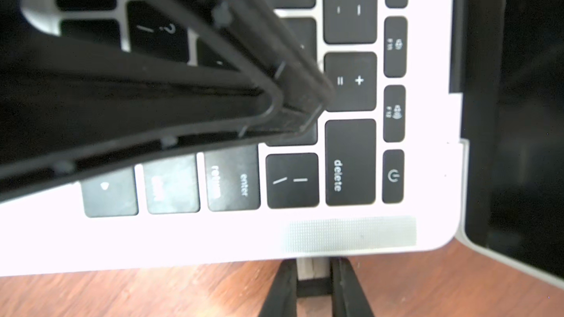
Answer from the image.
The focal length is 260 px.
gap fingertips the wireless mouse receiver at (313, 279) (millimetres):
4
